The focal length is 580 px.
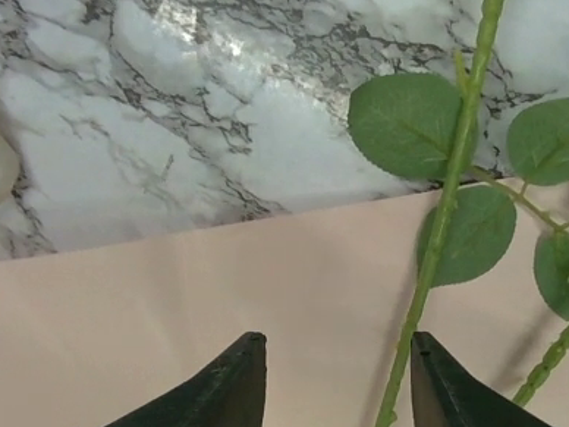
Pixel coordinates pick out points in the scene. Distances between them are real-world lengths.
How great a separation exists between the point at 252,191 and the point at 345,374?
7.7cm

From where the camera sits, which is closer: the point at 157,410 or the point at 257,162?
the point at 157,410

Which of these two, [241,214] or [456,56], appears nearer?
[456,56]

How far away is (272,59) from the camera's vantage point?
21.1cm

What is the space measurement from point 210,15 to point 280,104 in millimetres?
39

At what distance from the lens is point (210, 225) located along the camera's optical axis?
0.222 m

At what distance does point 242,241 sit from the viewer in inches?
7.91

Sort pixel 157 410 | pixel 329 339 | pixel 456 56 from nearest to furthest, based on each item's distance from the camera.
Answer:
pixel 157 410
pixel 456 56
pixel 329 339

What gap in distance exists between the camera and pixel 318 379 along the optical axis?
0.217m

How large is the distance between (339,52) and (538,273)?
106 millimetres

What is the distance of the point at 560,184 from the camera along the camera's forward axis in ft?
0.621

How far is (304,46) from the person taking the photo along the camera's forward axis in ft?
0.683

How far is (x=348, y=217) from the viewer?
200 millimetres

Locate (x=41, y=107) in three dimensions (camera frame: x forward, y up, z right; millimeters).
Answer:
(231, 39, -89)

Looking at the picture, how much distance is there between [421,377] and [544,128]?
9.7 cm

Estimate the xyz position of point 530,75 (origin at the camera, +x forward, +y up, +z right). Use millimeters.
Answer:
(193, 48, 84)

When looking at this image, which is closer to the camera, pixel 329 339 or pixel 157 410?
pixel 157 410

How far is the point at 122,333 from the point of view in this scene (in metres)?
0.233

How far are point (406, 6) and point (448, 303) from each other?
0.105 metres

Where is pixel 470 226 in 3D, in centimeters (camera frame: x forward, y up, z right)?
(19.5, -0.4, 6.4)

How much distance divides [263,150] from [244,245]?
0.037 m

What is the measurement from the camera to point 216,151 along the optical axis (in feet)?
0.718

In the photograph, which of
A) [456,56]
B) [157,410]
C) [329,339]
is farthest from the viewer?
[329,339]
